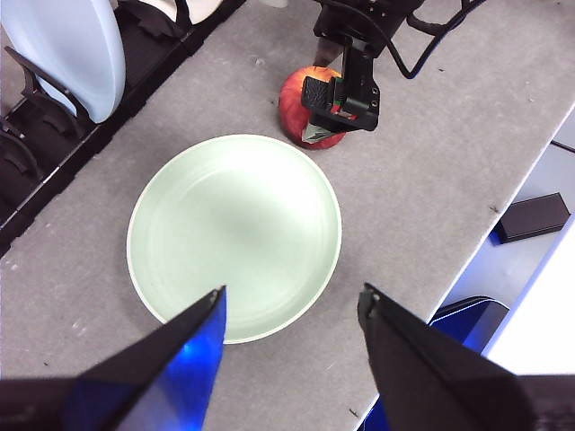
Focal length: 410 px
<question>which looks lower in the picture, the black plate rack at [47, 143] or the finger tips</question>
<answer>the finger tips</answer>
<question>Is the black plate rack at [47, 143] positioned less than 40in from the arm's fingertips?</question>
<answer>yes</answer>
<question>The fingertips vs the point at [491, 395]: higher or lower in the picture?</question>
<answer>higher</answer>
